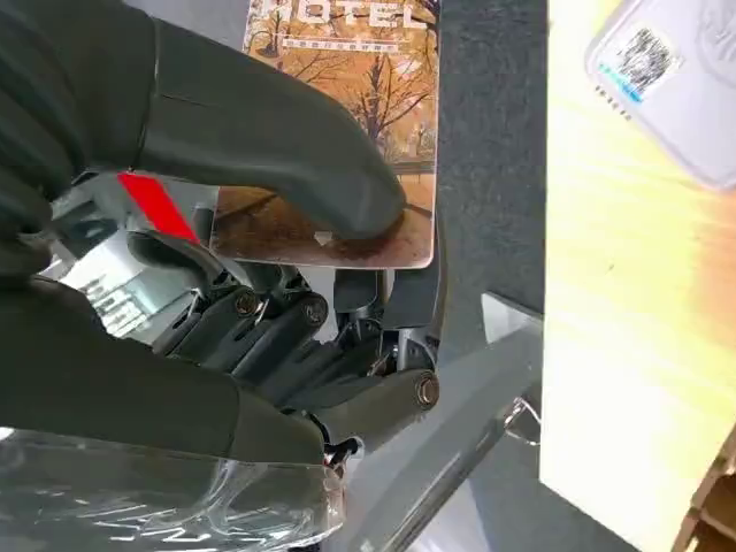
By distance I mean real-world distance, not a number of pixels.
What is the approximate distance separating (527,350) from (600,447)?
1.251m

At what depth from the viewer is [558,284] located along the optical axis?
0.351 meters

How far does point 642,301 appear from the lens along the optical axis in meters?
0.304

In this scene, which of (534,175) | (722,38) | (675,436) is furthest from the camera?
(534,175)

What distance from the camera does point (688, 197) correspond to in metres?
0.244

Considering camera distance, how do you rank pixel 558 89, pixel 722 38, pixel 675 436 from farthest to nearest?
pixel 675 436
pixel 558 89
pixel 722 38

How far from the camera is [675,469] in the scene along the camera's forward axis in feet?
1.212

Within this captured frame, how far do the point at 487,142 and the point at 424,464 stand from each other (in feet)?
2.982

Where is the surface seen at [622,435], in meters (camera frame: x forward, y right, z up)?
(0.393, 0.208, -0.130)

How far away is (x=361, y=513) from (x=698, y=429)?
1087 mm

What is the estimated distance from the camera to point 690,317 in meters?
0.283

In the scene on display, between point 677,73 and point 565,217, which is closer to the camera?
point 677,73

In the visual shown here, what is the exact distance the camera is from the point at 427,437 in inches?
54.10

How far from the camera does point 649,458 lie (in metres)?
0.385

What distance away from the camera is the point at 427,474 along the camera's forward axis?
140.0 centimetres

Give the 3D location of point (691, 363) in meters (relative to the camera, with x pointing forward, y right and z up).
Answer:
(0.302, 0.205, -0.056)

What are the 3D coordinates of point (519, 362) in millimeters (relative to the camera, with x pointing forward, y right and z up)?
(1619, 501, -287)

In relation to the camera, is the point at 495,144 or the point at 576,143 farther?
the point at 495,144

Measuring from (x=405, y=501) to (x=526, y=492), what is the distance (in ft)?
4.856

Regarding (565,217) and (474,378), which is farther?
(474,378)

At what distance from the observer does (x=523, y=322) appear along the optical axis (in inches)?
65.28

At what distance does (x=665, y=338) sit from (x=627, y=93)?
17.2 cm

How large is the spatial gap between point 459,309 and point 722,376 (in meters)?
1.704
